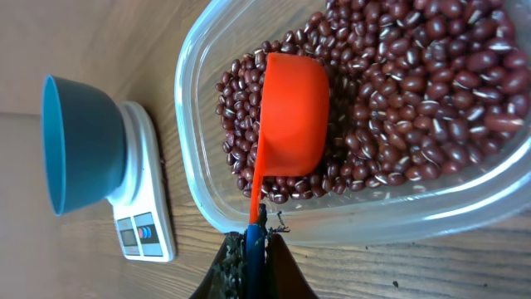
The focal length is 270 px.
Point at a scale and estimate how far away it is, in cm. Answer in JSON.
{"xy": [137, 199], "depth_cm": 34.6}
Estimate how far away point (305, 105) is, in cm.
11.2
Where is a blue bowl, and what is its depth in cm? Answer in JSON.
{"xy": [84, 133], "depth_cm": 27.4}
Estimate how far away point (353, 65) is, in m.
0.130
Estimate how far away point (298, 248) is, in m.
0.194
